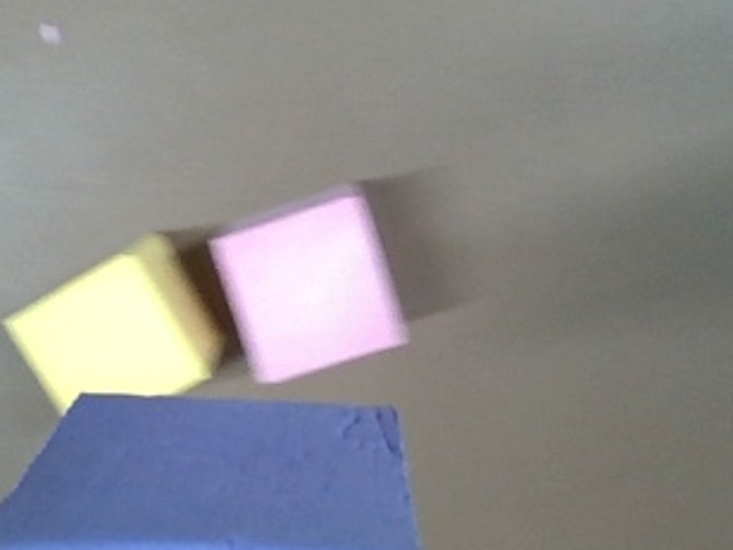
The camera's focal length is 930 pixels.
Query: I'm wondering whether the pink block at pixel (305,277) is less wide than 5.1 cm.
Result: no
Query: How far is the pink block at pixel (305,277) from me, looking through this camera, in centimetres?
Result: 37.2 cm
